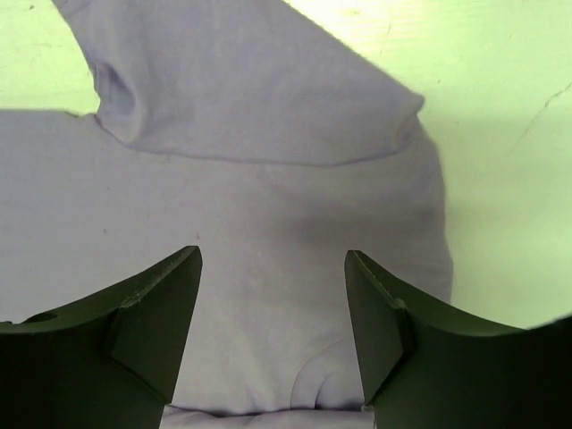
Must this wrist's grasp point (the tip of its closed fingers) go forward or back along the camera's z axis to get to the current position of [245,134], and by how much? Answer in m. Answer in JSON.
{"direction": "forward", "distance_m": 0.067}

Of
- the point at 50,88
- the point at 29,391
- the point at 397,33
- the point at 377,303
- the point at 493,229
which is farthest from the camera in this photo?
the point at 50,88

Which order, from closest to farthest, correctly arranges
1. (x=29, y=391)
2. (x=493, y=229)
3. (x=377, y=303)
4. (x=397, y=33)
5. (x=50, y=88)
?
(x=29, y=391) → (x=377, y=303) → (x=397, y=33) → (x=493, y=229) → (x=50, y=88)

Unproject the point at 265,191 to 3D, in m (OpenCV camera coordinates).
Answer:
(-0.013, -0.018, 0.227)

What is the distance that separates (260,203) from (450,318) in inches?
6.55

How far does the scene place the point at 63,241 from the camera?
28.3 centimetres

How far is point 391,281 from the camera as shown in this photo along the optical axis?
10.4cm

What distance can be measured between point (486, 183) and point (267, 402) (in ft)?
0.79

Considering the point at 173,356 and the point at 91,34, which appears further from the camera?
the point at 91,34

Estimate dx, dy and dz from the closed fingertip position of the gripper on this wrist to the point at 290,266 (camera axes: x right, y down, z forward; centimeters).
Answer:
(0.9, 1.6, 9.3)

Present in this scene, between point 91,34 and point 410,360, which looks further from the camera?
point 91,34

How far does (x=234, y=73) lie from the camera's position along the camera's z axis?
20.5cm

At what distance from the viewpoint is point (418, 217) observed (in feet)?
0.69

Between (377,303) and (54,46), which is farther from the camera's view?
(54,46)

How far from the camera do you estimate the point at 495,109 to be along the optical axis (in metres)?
0.18

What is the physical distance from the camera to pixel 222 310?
27.1cm

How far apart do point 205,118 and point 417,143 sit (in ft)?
0.42

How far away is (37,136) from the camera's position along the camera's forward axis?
252 millimetres

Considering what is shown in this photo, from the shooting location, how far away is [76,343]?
0.203ft

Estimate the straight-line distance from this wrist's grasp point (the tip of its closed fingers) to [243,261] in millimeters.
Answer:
105

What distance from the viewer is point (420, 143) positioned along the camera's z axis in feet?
0.64

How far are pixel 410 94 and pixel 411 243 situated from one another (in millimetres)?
88

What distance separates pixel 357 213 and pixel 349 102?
6.6 centimetres

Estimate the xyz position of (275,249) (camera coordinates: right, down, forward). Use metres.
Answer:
(-0.007, 0.021, 0.241)

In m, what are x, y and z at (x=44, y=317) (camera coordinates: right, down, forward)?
(-0.053, 0.021, 0.075)

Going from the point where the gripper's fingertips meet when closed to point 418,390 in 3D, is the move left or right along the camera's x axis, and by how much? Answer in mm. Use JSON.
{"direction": "right", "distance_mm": 33}

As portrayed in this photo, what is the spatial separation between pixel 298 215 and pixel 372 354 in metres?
0.13
